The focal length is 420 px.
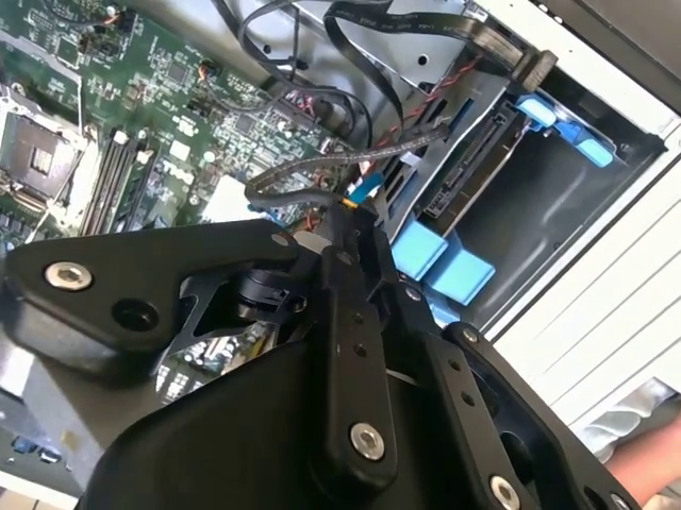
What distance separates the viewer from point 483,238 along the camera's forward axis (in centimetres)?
27.1

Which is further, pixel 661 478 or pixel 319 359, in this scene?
pixel 661 478

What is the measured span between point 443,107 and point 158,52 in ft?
0.681

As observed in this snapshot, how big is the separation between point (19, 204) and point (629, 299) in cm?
55.5

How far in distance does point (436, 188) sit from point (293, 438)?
15.4cm

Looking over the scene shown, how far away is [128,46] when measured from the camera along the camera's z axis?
298 millimetres

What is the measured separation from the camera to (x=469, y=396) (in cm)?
8.6

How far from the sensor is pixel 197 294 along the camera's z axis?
0.301ft

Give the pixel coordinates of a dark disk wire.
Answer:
(297, 198)

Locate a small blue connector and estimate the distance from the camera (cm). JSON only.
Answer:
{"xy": [364, 188], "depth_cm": 24.7}

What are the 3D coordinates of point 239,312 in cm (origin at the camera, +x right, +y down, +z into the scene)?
(-2.5, 1.5, 10.6)

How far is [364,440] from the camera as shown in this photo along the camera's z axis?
66 millimetres

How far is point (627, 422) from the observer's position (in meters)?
0.589

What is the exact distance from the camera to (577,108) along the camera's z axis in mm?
173

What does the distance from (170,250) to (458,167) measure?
0.472ft

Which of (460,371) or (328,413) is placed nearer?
(328,413)

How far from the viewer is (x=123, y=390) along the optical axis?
0.067 meters

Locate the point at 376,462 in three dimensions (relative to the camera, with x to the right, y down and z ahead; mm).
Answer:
(6, 31, 63)

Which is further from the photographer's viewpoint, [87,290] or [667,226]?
[667,226]
